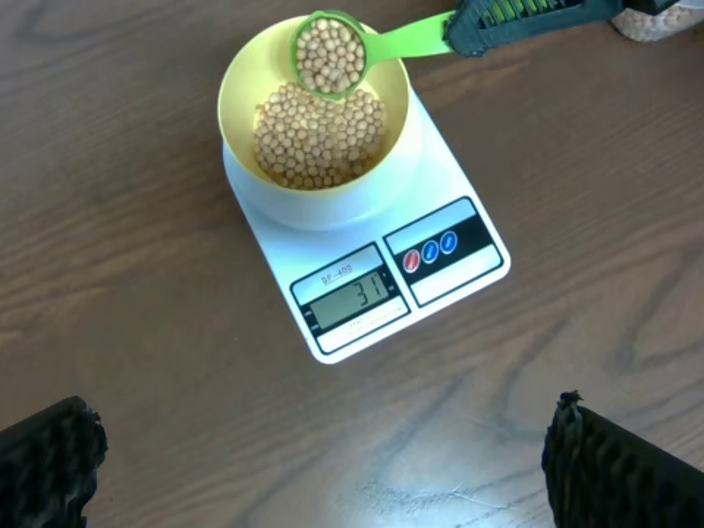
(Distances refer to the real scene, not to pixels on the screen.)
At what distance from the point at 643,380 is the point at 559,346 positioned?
0.057 m

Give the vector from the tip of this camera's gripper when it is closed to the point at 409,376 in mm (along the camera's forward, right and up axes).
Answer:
(239, 46, -44)

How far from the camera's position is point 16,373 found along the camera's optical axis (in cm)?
34.2

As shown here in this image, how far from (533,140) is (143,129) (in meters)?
0.308

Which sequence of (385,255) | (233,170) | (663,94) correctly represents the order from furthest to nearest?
(663,94) → (385,255) → (233,170)

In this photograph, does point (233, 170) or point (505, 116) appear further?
point (505, 116)

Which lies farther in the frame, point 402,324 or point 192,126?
point 192,126

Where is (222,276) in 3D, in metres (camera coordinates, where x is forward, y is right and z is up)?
(0.353, -0.098, -0.009)

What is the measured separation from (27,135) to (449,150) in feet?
1.133

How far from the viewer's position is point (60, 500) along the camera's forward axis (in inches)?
3.25

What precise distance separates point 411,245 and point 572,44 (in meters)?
0.214

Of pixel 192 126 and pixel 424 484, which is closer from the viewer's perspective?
pixel 424 484

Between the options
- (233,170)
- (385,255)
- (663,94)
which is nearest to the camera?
(233,170)

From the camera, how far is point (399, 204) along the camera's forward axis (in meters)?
0.334

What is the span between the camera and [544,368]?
1.088 ft

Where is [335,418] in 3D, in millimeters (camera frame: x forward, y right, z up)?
(329, -12, -107)

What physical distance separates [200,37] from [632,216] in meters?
0.369

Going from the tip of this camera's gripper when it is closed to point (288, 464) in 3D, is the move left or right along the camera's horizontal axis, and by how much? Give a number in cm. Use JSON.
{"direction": "left", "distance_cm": 3.8}

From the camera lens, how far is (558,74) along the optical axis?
37.7 centimetres

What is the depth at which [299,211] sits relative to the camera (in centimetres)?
30.9

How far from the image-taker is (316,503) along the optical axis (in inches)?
12.54

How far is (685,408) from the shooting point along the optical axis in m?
0.323

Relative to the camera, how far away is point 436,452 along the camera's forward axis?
0.323 metres

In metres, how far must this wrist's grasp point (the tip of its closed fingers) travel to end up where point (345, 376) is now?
0.244

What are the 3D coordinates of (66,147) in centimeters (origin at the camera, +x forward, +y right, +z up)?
(37.9, -23.6, 9.6)

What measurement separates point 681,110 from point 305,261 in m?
0.303

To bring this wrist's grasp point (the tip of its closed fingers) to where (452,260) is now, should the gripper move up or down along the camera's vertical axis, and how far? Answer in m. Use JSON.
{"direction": "up", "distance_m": 0.036}
